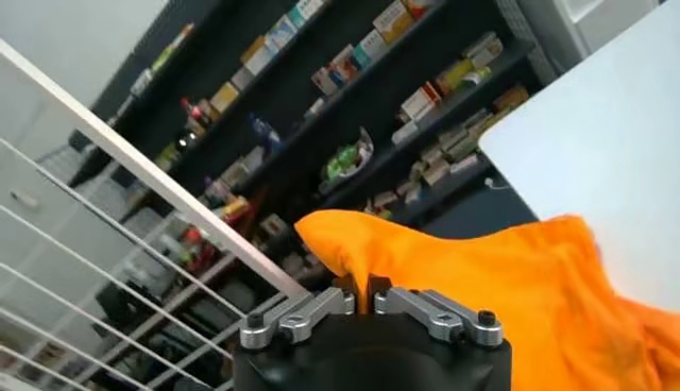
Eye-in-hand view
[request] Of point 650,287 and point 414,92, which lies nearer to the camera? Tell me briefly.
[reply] The nearer to the camera, of point 650,287 and point 414,92, is point 650,287.
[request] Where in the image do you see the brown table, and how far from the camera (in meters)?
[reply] I'd need a view that shows the brown table, and this one doesn't.
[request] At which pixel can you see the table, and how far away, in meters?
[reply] 606,128, 0.4 metres
